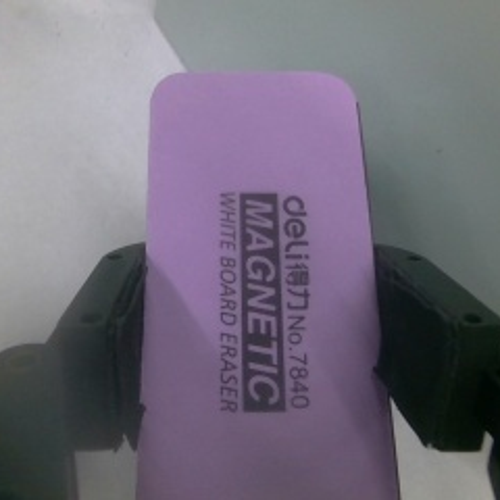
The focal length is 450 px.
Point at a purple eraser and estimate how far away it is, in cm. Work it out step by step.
Pixel: (265, 421)
Edge pixels: (146, 286), (373, 286)
Apparent size = 373 - 146 = 227 px
True size ~ 4.5 cm
Depth = focal length * true size / apparent size = 450 * 4.5 / 227 = 8.9 cm
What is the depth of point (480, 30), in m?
0.112
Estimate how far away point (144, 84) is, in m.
0.206
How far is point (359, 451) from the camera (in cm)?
8.2
